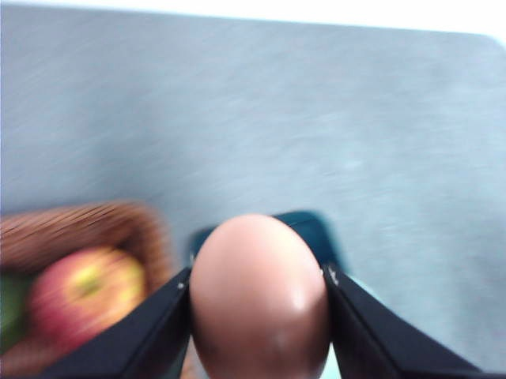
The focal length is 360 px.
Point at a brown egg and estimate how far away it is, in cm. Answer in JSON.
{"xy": [258, 302], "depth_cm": 9.6}
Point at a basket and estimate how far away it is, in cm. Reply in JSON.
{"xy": [37, 238], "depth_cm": 28.2}
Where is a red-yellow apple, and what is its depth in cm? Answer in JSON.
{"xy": [88, 290], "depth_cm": 24.7}
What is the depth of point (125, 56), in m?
0.466
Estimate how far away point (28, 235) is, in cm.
27.6
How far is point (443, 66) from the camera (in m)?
0.705
